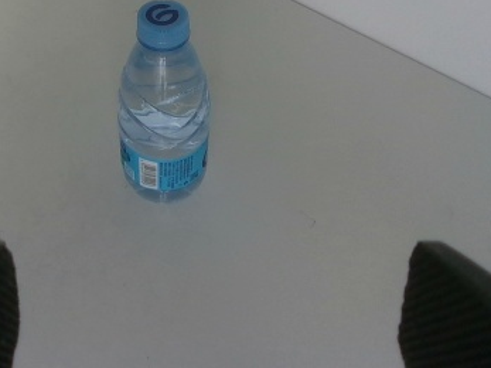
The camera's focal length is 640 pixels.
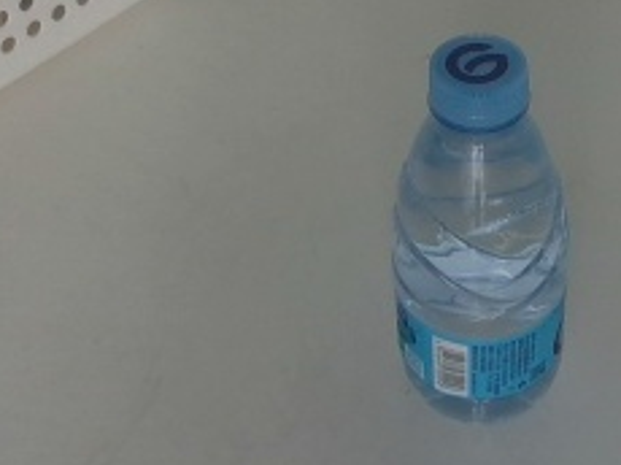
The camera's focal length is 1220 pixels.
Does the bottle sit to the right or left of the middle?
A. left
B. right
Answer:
B. right
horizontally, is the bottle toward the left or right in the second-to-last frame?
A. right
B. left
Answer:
B. left
